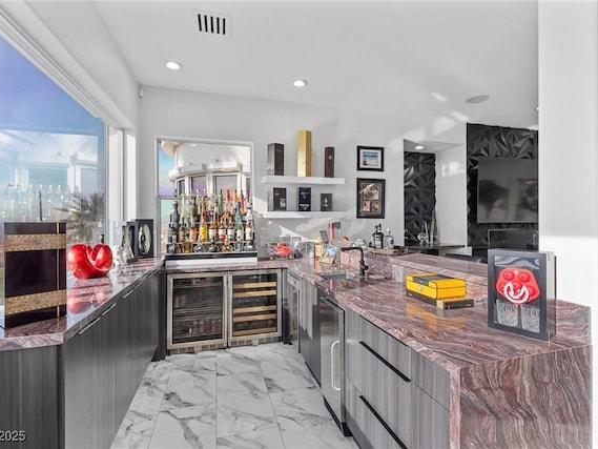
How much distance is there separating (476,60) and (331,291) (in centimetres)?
251

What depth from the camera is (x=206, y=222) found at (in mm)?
3340

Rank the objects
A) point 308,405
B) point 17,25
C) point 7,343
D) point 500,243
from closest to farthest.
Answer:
1. point 7,343
2. point 17,25
3. point 308,405
4. point 500,243

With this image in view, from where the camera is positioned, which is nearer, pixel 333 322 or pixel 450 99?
pixel 333 322

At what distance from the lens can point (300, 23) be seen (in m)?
2.30

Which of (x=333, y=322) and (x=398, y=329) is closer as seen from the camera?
(x=398, y=329)

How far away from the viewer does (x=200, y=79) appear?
321 cm

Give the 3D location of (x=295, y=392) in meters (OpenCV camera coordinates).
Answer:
(-0.02, 1.24, 2.30)

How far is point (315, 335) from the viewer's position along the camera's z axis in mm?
2249

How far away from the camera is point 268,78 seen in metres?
3.20

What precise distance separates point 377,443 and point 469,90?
3.59 meters

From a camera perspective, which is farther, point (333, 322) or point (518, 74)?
point (518, 74)

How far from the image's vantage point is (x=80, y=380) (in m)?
1.25

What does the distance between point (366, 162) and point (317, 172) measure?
0.72 metres

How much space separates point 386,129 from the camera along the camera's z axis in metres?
4.23

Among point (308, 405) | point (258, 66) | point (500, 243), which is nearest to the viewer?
point (308, 405)

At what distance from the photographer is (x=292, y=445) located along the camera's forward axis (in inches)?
69.2

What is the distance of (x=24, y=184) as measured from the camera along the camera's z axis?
67.7 inches

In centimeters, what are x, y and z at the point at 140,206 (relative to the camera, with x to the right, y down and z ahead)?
(-167, -19, 332)

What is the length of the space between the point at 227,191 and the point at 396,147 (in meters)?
2.37

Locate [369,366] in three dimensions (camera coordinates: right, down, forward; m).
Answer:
(0.33, 0.67, 1.47)

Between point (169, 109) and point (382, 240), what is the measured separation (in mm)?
2802

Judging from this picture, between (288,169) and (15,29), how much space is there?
2.62 meters
